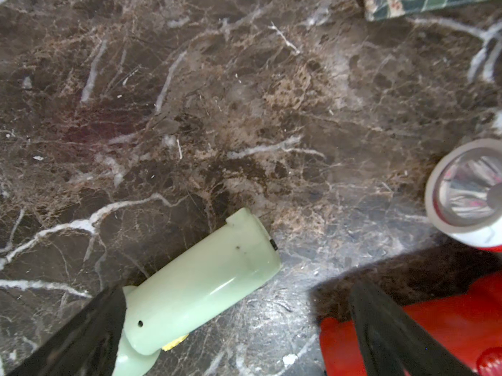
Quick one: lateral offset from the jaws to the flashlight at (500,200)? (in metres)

0.110 meters to the right.

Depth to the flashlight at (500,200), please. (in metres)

0.102 meters.

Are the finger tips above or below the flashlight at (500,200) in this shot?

Below.

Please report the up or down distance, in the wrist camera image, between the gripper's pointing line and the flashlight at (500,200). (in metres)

0.028 meters up.

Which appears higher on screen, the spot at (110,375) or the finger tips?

The finger tips.

